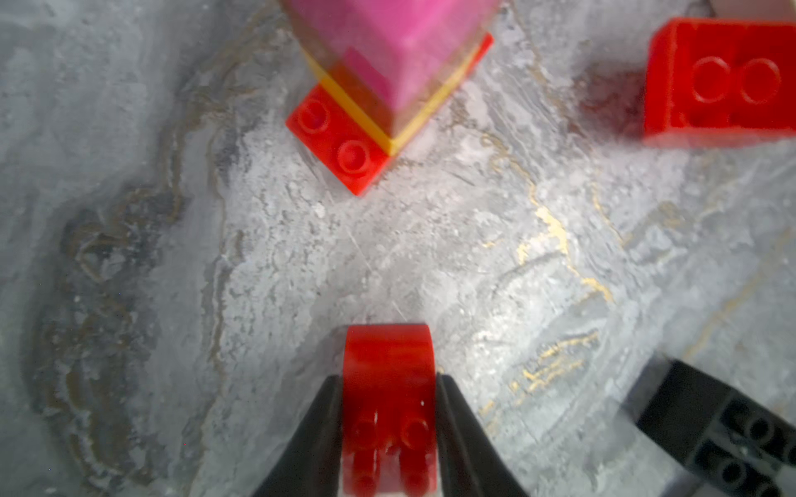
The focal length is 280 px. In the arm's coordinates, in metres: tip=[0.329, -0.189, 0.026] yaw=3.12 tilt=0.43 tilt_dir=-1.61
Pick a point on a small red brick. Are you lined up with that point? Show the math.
Small red brick: at (390, 409)
Going straight down, the gripper lands at: (391, 392)
Gap right in the picture ≈ -0.001 m
Gap up in the picture ≈ 0.001 m
Picture right, in the arm's axes = (cos(yaw), sin(yaw)) = (cos(3.12), sin(3.12)) = (-1.000, 0.022)
Picture up, in the arm's axes = (-sin(yaw), cos(yaw)) = (-0.022, -1.000)
Move = gap right * picture right + gap up * picture up = -0.001 * (-1.000, 0.022) + 0.001 * (-0.022, -1.000) = (0.001, -0.001) m
New position = tip + move = (0.329, -0.189) + (0.001, -0.001) = (0.330, -0.190) m
Distance to move = sqrt(0.001^2 + (-0.001)^2) = 0.001 m
Lined up (within 0.02 m)? 0.001 < 0.02, so yes
